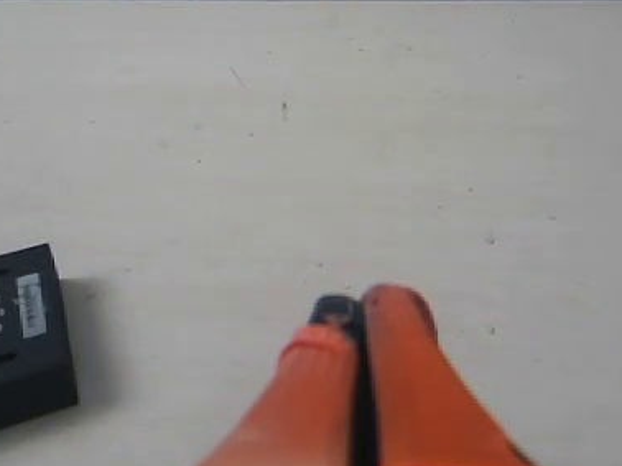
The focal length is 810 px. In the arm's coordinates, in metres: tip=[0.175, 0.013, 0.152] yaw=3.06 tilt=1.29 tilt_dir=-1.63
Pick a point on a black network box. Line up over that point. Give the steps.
Black network box: at (2, 340)
Where the gripper would land: below the image
Offset right in the image ≈ -0.150 m
Offset up in the image ≈ 0.136 m
Image right, in the arm's axes = (cos(yaw), sin(yaw)) = (cos(3.06), sin(3.06)) = (-0.997, 0.082)
Image up, in the arm's axes = (-sin(yaw), cos(yaw)) = (-0.082, -0.997)
Move = offset right × image right + offset up × image up = -0.150 × (-0.997, 0.082) + 0.136 × (-0.082, -0.997) = (0.138, -0.148) m
New position = tip + move = (0.175, 0.013) + (0.138, -0.148) = (0.313, -0.135) m
Distance to move = √(0.138² + (-0.148)²) = 0.202 m
Lined up to begin with (within 0.02 m)? 0.202 ≥ 0.02, so no
